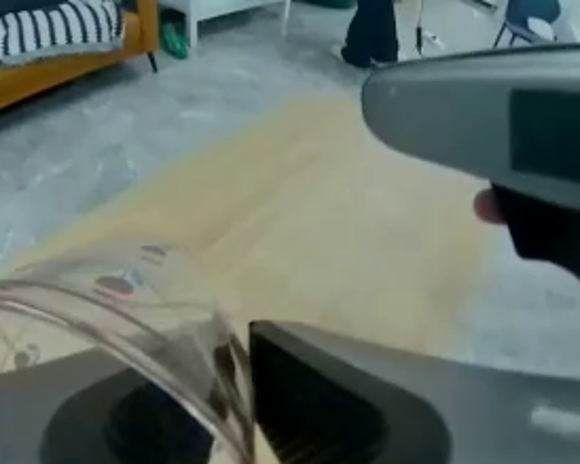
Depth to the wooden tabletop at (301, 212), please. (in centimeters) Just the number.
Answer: 49.1
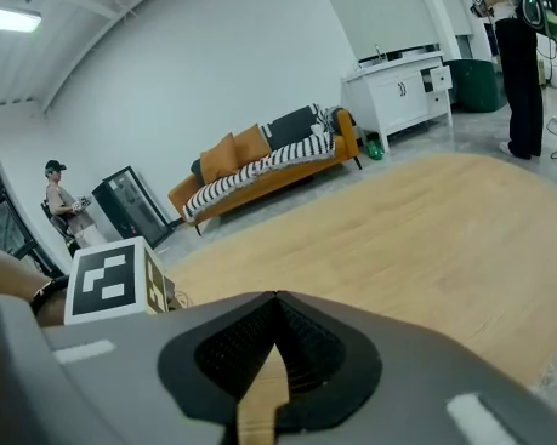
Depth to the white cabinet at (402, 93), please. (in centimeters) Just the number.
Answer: 117.5
